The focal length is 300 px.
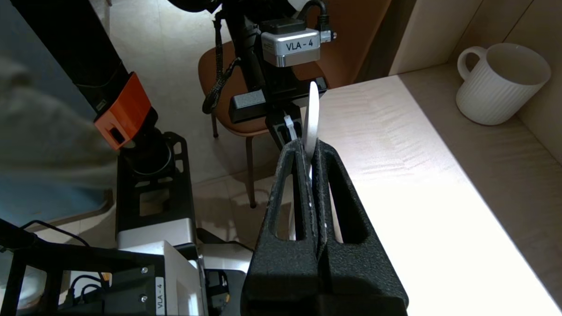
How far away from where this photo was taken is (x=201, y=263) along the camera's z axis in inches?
23.79

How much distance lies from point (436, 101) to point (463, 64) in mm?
73

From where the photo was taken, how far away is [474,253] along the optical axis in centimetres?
38.9

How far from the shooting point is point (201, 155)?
135.8cm

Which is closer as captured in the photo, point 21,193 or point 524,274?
point 524,274

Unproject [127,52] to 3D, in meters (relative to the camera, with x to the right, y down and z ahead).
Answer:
(-0.916, -0.628, 1.788)

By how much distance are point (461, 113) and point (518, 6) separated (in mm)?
170

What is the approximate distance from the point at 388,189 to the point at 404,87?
215 millimetres

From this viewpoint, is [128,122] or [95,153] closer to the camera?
[128,122]

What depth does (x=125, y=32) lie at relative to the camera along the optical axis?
1.889 metres

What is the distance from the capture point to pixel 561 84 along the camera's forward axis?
42.7cm

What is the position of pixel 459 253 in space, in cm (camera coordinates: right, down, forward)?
(23.1, 12.4, 38.9)

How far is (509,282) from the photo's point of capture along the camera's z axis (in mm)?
368

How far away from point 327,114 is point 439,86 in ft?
0.729

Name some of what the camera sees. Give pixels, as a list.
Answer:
- comb [311, 116]

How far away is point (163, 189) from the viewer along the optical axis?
25.31 inches

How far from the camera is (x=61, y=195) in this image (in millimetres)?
1070

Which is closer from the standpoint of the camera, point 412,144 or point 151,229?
point 412,144
